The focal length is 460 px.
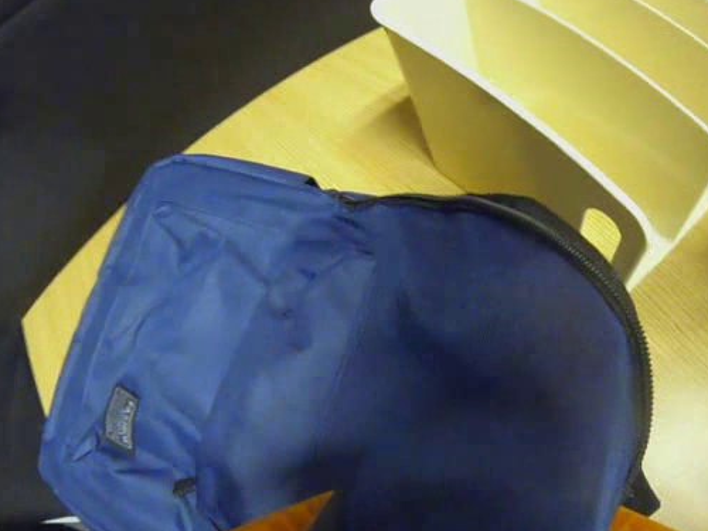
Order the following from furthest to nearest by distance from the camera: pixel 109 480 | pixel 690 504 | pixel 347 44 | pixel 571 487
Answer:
pixel 347 44 > pixel 109 480 > pixel 690 504 > pixel 571 487

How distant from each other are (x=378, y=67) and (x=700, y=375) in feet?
1.625

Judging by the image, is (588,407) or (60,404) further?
(60,404)

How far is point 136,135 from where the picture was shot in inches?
18.25

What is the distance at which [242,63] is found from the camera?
47.7 centimetres

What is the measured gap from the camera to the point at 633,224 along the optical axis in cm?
19.9

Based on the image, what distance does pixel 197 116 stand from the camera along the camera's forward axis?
1.658 feet

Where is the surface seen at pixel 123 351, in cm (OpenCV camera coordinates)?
(-18.6, 6.9, 32.3)

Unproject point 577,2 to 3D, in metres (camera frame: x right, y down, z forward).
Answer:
(0.171, -0.270, 0.296)

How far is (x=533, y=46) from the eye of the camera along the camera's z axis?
28.5cm

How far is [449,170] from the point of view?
1.252 feet

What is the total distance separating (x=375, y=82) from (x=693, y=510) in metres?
0.562

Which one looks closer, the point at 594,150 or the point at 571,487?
the point at 571,487

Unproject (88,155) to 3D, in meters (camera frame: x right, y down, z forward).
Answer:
(-0.301, -0.148, 0.433)

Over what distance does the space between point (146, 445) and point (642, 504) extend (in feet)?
1.175

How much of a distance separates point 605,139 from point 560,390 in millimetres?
271

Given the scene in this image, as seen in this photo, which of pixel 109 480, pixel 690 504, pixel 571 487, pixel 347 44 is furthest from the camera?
pixel 347 44

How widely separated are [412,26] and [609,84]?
0.150 meters

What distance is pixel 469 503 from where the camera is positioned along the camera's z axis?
0.383 feet

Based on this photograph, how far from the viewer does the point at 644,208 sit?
1.029 ft

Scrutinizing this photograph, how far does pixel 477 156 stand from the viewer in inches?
12.18

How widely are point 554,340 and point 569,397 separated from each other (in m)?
0.021

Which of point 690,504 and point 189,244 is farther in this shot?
point 189,244
